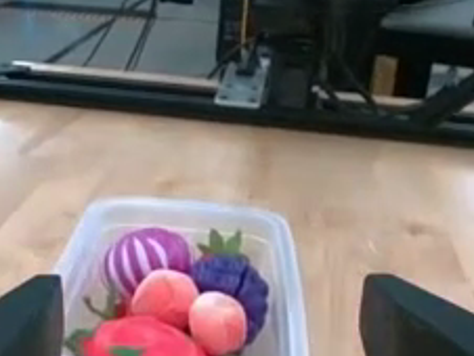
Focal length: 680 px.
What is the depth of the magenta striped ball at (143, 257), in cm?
39.0
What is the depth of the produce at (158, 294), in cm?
33.4
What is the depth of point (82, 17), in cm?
453.1
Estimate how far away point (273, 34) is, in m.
0.729
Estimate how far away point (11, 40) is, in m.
4.079
